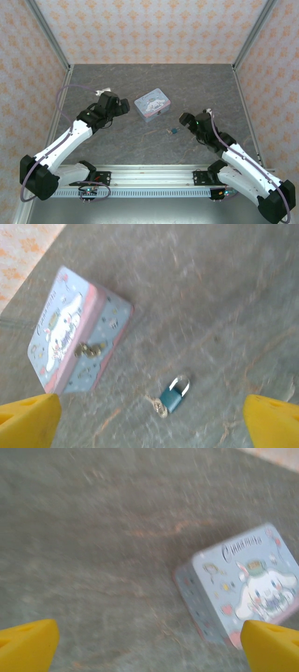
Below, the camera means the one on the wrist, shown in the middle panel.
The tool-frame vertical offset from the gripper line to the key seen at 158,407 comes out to 0.116 m down.
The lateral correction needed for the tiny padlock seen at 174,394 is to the right.
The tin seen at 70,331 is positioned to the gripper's left.
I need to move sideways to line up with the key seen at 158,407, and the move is 0.010 m right.
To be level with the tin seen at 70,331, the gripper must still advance 0.160 m.
